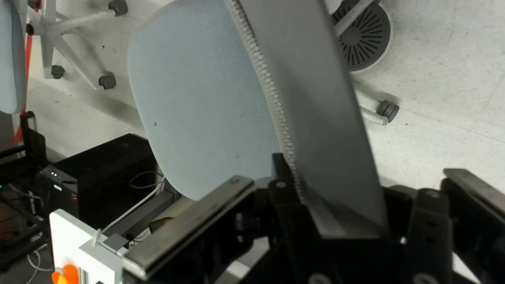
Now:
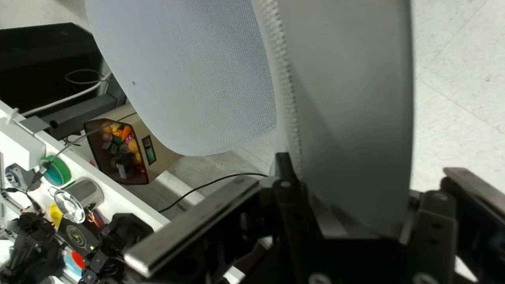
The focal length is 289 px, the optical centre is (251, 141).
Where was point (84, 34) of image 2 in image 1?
[141, 141]
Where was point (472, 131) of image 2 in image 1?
out of view
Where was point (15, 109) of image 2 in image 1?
[98, 230]
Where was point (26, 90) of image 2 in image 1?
[99, 203]
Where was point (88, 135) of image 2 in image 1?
hidden
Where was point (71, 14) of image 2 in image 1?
[128, 126]
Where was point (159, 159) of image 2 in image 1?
hidden
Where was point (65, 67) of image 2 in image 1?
[128, 175]
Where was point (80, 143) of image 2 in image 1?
hidden
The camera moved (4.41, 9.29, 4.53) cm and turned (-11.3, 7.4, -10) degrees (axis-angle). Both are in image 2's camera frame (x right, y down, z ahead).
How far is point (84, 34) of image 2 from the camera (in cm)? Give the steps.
Match in image 1: (141, 141)
Lens distortion: small
Corrected for the turn = (141, 141) rotated by (11.3, -7.4, 10) degrees = (99, 57)
Parallax in y = 57 − 34 = 23 px
Pixels from centre = 57 − 141 = -84 px
Depth = (focal length × move down − pixels from centre × move ahead) / parallax = (289 × 9.29 − (-84) × 4.53) / 23 = (2684.81 − (-380.52)) / 23 = 3065.33 / 23 = 133.3 cm
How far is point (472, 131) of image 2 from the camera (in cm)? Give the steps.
Match in image 1: out of view, so can't triangulate
Depth ≈ 93.5 cm
